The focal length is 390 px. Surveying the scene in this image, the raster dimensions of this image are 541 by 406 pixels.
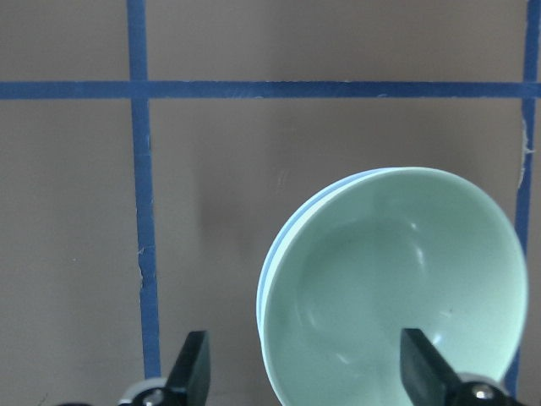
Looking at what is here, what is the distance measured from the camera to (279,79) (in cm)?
23.2

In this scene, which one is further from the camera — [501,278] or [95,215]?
[95,215]

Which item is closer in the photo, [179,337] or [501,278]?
[501,278]

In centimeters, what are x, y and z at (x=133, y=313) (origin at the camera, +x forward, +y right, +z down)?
(23.9, -8.5, 6.6)

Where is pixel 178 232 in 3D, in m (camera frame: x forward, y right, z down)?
(0.236, -0.057, 0.017)

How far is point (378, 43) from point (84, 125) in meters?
0.178

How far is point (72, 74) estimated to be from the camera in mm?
220

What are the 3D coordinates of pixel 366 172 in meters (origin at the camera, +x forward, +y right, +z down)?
(0.240, 0.057, -0.019)

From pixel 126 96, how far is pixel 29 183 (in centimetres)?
7.5

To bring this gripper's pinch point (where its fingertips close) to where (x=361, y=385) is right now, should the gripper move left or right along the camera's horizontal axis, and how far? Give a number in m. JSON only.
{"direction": "right", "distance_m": 0.037}

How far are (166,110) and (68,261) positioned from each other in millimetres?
107

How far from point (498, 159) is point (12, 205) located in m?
0.297

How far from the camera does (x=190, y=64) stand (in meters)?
0.226

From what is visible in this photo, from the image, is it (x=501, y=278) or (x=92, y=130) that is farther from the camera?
(x=92, y=130)

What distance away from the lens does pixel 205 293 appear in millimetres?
242

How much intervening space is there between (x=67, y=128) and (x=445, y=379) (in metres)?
0.221

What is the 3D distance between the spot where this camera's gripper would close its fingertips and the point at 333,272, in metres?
0.081

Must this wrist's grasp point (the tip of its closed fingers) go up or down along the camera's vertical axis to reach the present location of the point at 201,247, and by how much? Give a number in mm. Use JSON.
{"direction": "up", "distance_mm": 31}

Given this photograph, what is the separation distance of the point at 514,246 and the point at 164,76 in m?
0.208

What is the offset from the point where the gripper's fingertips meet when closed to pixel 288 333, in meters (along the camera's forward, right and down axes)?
(0.058, -0.004, 0.014)

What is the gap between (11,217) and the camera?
8.89 inches

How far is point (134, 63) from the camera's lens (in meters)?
0.223

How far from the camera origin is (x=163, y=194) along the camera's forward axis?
9.16 inches

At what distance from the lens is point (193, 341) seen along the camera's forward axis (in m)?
0.141

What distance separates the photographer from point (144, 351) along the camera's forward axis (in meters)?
0.243
